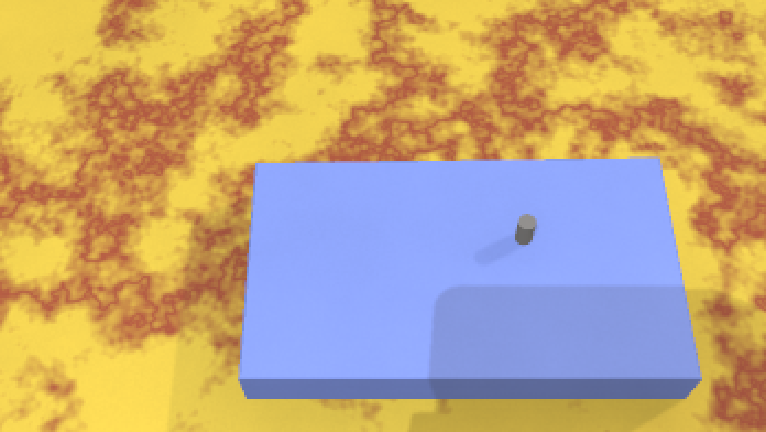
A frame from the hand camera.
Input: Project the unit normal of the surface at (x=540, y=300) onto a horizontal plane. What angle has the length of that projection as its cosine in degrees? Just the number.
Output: 90
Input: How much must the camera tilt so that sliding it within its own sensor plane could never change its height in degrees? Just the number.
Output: 31
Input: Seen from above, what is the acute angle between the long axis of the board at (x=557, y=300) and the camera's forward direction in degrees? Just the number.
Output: 89
